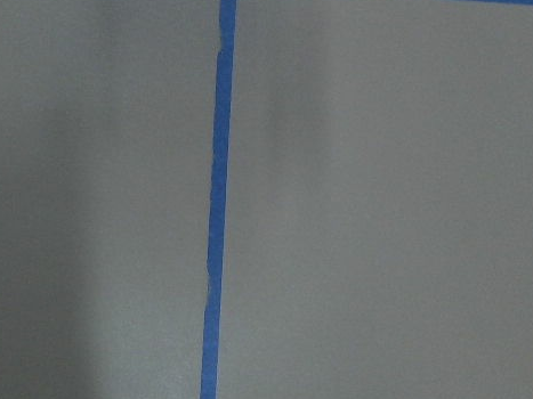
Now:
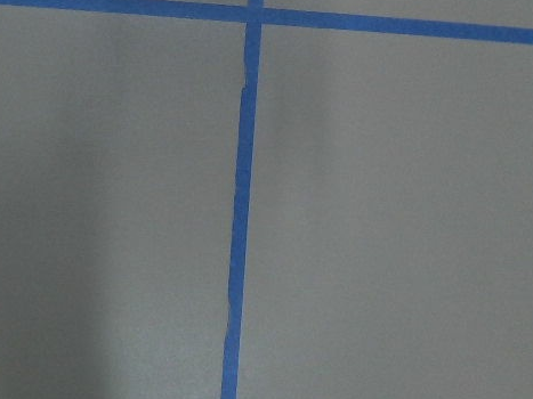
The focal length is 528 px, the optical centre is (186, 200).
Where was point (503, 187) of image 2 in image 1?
[487, 151]
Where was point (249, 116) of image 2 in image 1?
[226, 82]
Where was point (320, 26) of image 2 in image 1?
out of view
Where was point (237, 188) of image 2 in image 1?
[215, 157]
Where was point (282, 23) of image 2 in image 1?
out of view
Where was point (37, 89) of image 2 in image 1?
[5, 57]
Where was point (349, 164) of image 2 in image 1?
[330, 130]
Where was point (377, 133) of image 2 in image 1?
[357, 98]
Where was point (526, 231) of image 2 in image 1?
[510, 197]
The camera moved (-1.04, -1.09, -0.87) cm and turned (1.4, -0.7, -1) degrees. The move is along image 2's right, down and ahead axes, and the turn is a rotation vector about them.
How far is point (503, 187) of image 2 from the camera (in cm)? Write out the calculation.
Same point in image 1: (487, 151)
Lens distortion: small
With the camera's turn undone = (487, 151) rotated by (-1.4, 0.7, 1) degrees = (496, 169)
Parallax in y = 169 - 187 = -18 px
Pixels from centre = 169 - 200 = -31 px
Depth = (focal length × move down - pixels from centre × move ahead) / parallax = (528 × (-1.09) - (-31) × (-0.87)) / (-18) = (-575.52 - 26.97) / (-18) = -602.49 / (-18) = 33.5 cm
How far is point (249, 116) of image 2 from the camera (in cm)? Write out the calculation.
Same point in image 1: (226, 82)
Lens distortion: small
With the camera's turn undone = (226, 82) rotated by (-1.4, 0.7, 1) degrees = (234, 96)
Parallax in y = 96 - 116 = -20 px
Pixels from centre = 96 - 200 = -104 px
Depth = (focal length × move down - pixels from centre × move ahead) / parallax = (528 × (-1.09) - (-104) × (-0.87)) / (-20) = (-575.52 - 90.48) / (-20) = -666 / (-20) = 33.3 cm
